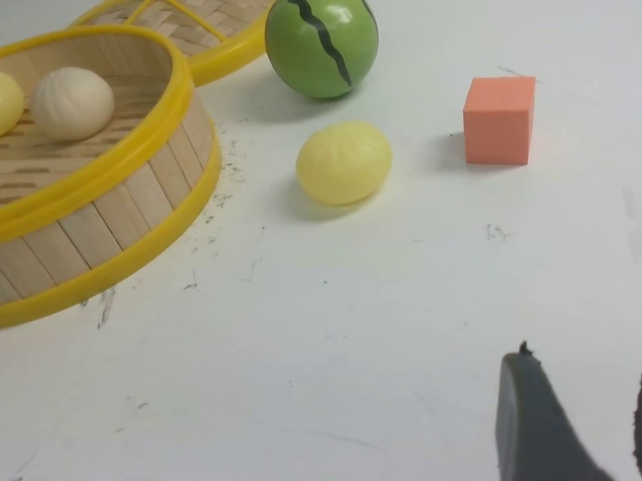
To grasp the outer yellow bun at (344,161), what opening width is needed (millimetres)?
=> 52 millimetres.
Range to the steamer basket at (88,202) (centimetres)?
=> 29.8 centimetres.
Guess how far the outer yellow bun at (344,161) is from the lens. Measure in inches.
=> 12.2 inches.
